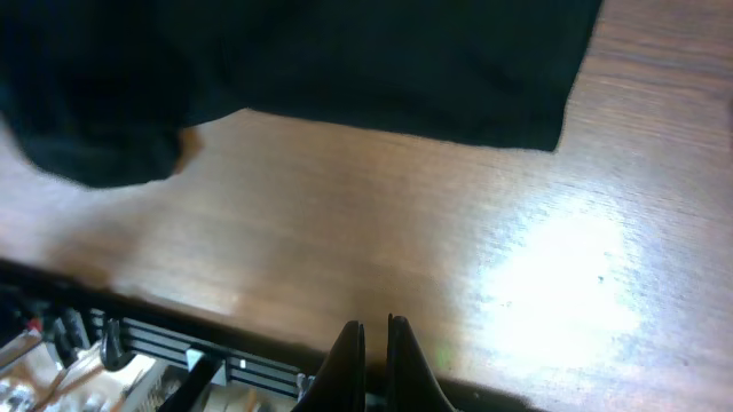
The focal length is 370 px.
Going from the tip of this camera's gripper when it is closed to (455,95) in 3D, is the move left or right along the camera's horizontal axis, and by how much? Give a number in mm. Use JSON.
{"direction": "right", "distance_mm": 61}

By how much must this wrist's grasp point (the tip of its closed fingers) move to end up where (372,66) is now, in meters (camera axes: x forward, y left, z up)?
(0.154, -0.007, 0.127)

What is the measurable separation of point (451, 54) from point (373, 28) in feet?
0.173

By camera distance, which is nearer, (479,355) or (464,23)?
(464,23)

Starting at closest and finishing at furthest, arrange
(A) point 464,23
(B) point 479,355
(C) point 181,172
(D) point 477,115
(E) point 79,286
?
(A) point 464,23 < (D) point 477,115 < (C) point 181,172 < (B) point 479,355 < (E) point 79,286

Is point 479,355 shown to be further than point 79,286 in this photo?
No

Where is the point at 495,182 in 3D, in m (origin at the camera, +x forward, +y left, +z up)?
(0.271, -0.097, 0.016)

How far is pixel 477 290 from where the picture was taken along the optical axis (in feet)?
1.043

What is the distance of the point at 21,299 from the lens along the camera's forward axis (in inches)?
16.31

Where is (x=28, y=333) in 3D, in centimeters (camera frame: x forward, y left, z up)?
(43.4, 39.5, -15.2)

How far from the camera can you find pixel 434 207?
0.291m

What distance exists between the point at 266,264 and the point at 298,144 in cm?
12.9

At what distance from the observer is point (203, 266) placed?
372 mm

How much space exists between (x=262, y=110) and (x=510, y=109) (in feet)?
0.573

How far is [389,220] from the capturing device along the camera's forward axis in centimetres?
30.4

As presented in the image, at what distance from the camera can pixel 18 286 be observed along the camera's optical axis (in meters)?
0.412

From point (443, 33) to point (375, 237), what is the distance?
16.3cm

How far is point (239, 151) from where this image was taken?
0.994ft

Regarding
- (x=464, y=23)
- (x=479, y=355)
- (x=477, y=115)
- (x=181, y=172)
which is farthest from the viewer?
(x=479, y=355)

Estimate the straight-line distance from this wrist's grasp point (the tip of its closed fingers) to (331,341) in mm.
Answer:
311

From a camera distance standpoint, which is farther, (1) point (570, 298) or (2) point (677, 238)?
(1) point (570, 298)

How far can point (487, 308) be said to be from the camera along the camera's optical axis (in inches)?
12.77

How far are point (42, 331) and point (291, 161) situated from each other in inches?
15.08

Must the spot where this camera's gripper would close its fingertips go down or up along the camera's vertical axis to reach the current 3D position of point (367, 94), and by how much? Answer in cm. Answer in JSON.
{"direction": "up", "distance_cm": 11.1}

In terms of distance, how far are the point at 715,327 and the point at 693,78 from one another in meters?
0.202

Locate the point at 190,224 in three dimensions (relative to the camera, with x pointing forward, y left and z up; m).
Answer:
(0.351, 0.163, -0.019)

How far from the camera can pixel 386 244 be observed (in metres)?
0.315
